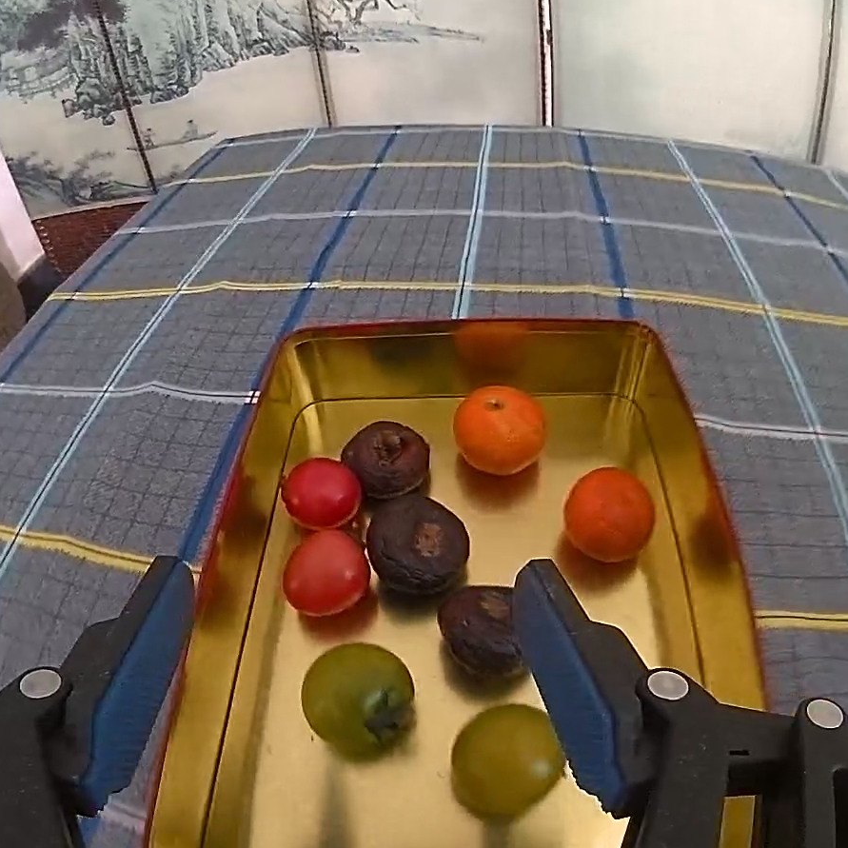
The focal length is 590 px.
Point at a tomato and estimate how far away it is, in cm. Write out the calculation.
Pixel: (325, 568)
Edge pixels: (293, 606), (357, 543)
Span in the image = sqrt((357 - 293)^2 + (606 - 543)^2) = 90 px
True span: about 3.4 cm
Distance from the camera = focal length * true span / span in the image = 590 * 3.4 / 90 = 22.3 cm
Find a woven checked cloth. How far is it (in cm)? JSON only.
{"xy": [832, 315], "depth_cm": 30.0}
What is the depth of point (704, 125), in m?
0.753
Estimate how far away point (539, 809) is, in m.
0.155
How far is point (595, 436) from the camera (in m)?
0.263
